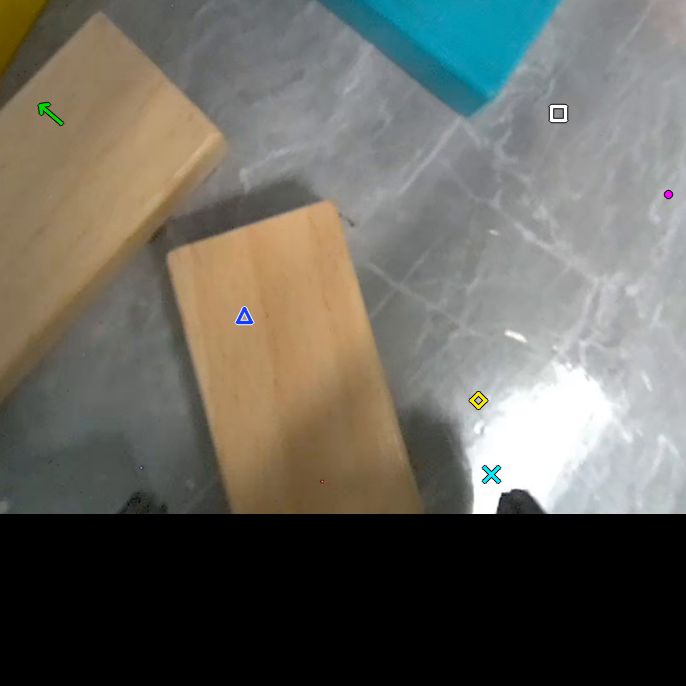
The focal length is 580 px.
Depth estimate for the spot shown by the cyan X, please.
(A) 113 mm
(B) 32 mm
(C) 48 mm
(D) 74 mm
A
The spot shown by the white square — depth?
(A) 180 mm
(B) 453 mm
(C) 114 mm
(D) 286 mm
C
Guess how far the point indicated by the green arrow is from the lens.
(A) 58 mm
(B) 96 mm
B
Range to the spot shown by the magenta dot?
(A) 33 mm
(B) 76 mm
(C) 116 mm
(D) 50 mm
C
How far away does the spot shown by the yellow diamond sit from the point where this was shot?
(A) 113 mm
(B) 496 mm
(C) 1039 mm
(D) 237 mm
A
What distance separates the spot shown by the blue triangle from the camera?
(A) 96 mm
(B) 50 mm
A
